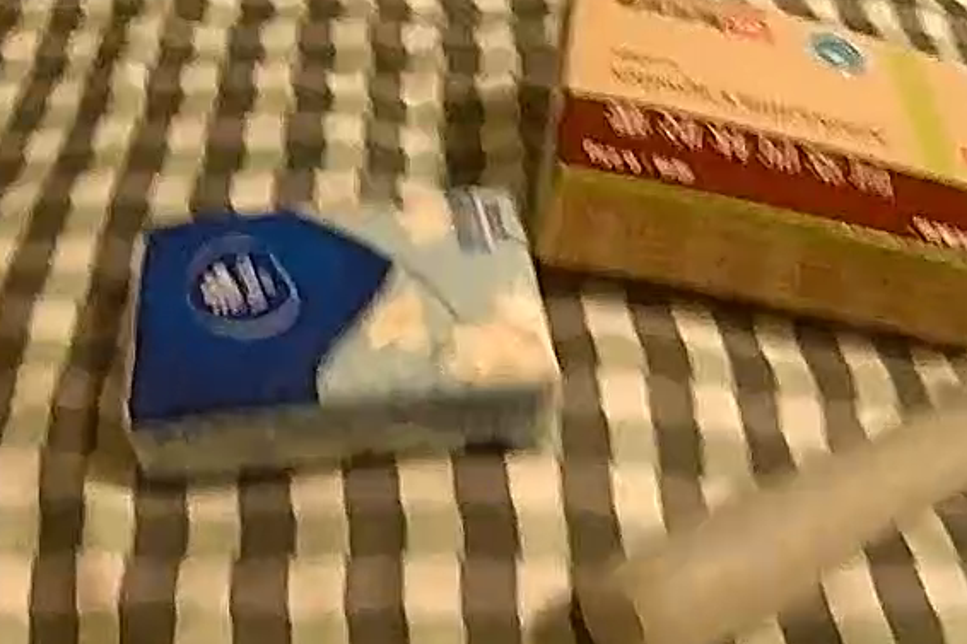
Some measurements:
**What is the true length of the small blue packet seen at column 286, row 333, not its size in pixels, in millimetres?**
70 mm

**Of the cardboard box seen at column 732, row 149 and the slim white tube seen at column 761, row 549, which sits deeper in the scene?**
The cardboard box

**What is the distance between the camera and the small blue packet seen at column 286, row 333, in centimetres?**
16.6 cm

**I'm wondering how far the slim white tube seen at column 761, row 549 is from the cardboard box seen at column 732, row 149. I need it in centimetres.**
8.1 cm

